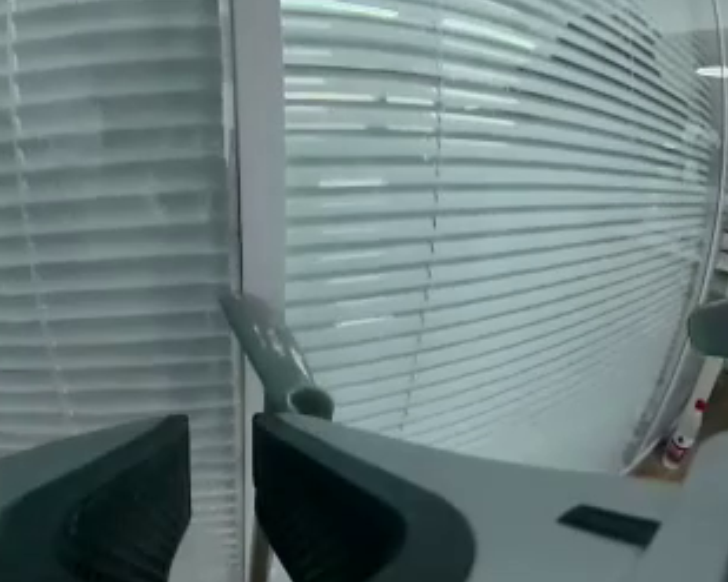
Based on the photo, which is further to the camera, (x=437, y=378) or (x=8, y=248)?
(x=437, y=378)

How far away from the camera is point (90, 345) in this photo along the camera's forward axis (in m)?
0.204

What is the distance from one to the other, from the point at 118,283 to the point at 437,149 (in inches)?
10.57

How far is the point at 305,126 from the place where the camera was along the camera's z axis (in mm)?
228

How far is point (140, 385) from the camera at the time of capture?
0.771 ft

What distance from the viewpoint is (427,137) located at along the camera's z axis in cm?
28.2

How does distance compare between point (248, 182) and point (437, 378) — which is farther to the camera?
point (437, 378)

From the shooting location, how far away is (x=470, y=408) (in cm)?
45.5

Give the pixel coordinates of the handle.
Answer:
[274, 359]

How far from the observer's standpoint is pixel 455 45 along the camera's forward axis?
268 millimetres

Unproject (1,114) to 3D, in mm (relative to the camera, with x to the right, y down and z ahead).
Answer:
(-211, -106, 122)

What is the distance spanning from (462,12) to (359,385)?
34.1 cm

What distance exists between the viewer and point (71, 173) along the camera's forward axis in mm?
160

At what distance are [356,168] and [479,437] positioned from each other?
1.334 feet

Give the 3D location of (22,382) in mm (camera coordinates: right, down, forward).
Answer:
(-247, 83, 185)

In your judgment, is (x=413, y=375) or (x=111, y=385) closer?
(x=111, y=385)

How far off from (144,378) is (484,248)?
1.068 ft

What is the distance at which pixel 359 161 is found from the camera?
10.22 inches
